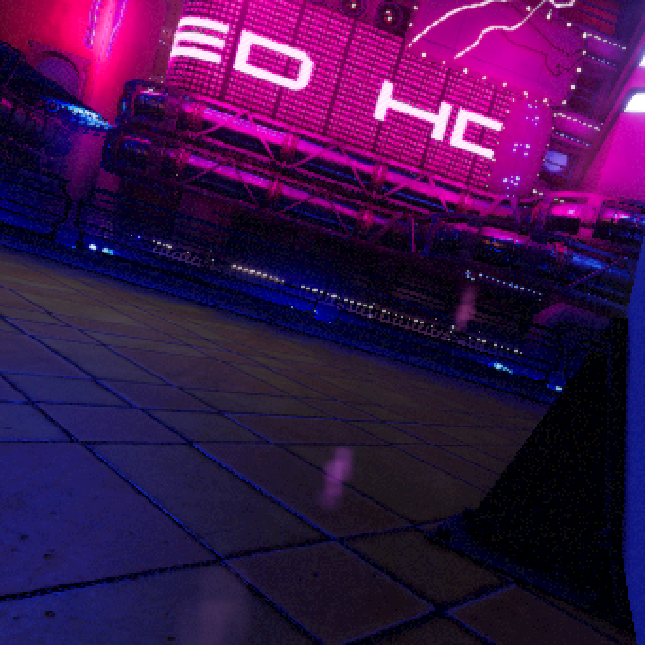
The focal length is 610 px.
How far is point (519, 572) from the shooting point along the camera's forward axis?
6.48 ft

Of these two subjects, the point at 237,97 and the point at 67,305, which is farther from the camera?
the point at 237,97

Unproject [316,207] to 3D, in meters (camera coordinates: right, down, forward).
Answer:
(0.00, -6.04, 33.87)

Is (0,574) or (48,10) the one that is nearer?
(0,574)

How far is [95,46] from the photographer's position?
4473cm

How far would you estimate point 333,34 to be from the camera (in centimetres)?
3501

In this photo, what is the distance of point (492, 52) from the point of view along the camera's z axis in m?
34.6

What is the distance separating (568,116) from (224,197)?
20.5m

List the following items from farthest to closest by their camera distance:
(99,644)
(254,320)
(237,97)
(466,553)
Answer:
(237,97) → (254,320) → (466,553) → (99,644)

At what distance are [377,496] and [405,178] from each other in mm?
32981

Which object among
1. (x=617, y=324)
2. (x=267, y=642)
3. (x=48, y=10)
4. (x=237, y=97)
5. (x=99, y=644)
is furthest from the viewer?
(x=48, y=10)

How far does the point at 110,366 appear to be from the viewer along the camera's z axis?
360cm

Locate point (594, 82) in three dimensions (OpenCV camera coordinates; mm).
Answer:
(16846, -14541, 36461)

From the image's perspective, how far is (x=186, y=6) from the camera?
120 ft

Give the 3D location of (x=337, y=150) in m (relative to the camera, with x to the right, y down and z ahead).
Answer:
(1.18, -9.43, 35.24)

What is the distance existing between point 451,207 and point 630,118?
35.6 ft

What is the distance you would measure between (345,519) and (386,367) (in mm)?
5600

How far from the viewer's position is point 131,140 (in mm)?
35120

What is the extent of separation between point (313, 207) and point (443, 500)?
32.0m

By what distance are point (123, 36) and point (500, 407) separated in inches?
1894

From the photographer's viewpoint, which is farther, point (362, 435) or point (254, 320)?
point (254, 320)

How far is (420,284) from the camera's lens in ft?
123

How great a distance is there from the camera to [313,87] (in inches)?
1386
